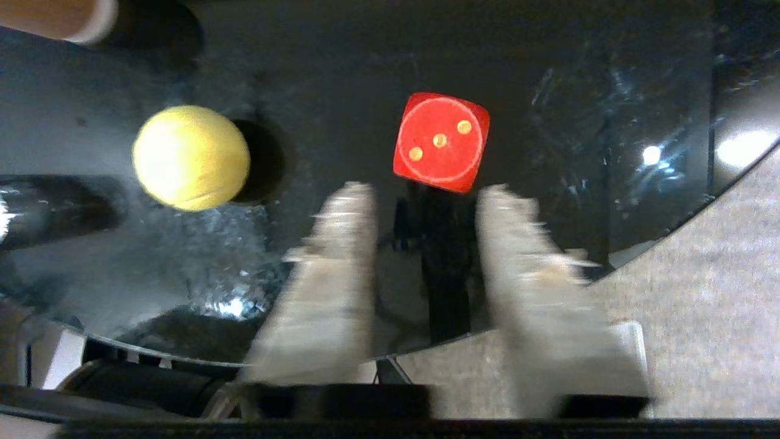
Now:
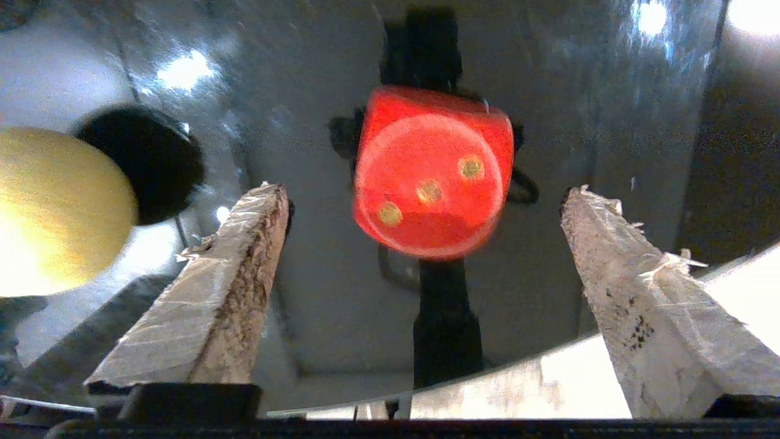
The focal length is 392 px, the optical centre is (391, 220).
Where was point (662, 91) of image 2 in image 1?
[588, 117]
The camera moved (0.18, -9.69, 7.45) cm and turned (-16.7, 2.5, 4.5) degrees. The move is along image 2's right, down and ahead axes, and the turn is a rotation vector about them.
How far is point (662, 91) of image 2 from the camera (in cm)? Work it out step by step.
Match in image 1: (588, 117)
Lens distortion: small
Corrected for the turn = (588, 117) rotated by (16.7, -2.5, -4.5) degrees = (578, -33)
Shift in y = -33 - 91 = -124 px
Pixels from centre = -33 - 220 = -253 px
Depth = (focal length × move down - pixels from centre × move ahead) / shift = (392 × (-9.69) - (-253) × 7.45) / (-124) = (-3798.48 - (-1884.85)) / (-124) = -1913.63 / (-124) = 15.4 cm
